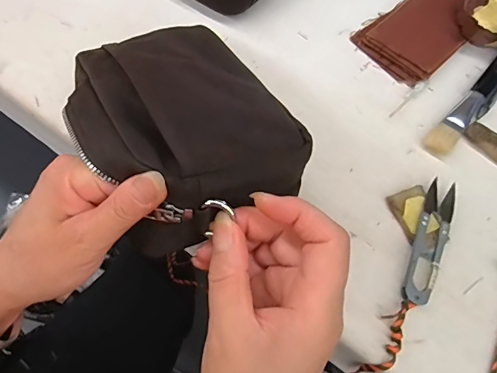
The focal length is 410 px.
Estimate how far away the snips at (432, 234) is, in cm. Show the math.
Endpoints: (453, 183), (416, 306)
Physical size ≈ 9.9 cm
Size in pixels = √((453 - 416)² + (306 - 183)²) = 128 px
Depth = focal length × physical size / size in pixels = 410 × 9.9 / 128 = 31.7 cm
